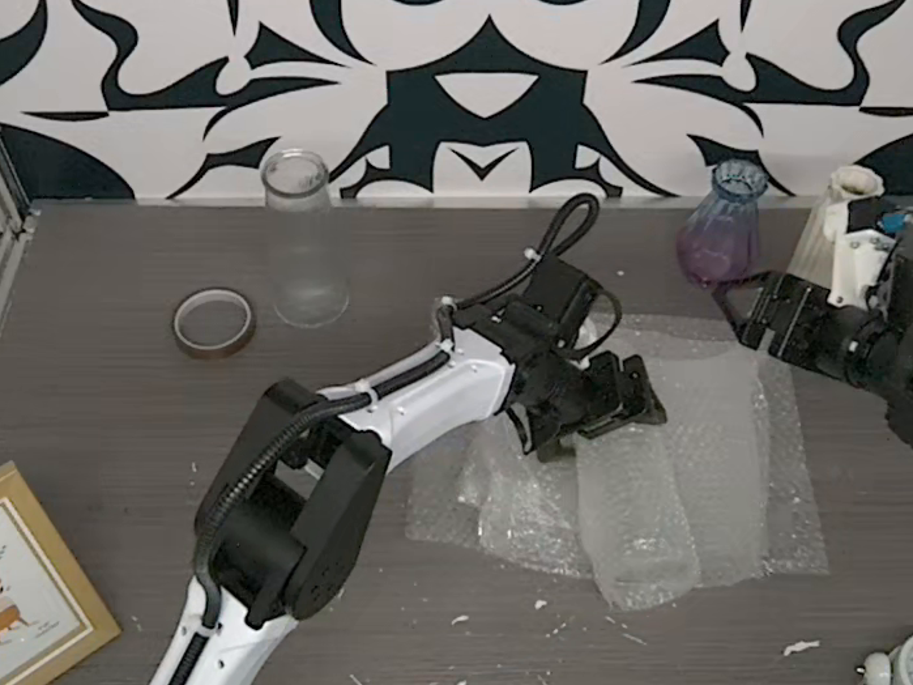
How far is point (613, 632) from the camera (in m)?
0.90
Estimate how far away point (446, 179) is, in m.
1.25
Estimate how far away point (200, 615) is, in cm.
62.6
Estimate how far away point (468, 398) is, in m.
0.72
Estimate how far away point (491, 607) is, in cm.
91.2
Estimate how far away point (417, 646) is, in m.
0.89
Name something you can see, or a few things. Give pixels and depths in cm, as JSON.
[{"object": "purple blue glass vase", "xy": [725, 228], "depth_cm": 107.3}]
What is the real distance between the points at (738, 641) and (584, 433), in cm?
23.1
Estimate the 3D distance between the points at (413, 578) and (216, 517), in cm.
34.8
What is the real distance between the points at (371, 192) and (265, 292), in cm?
22.0
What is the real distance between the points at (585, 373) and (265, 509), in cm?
39.1
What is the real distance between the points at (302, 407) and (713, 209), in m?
0.62
